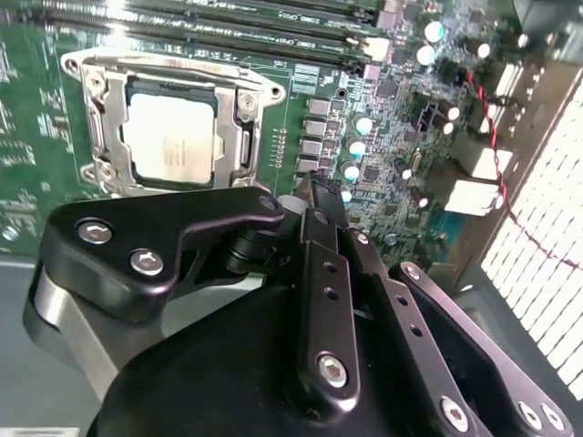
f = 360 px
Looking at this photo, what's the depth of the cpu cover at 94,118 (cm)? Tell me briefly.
Roughly 17.1 centimetres.

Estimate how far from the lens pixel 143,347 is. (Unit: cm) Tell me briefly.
The camera is 6.8 centimetres from pixel 143,347.

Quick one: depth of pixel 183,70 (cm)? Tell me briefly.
16.3 centimetres, roughly.

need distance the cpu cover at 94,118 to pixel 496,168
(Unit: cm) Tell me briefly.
approx 18.2 centimetres

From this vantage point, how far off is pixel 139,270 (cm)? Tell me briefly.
About 6.9 centimetres from the camera.

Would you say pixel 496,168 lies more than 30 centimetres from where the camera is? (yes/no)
no

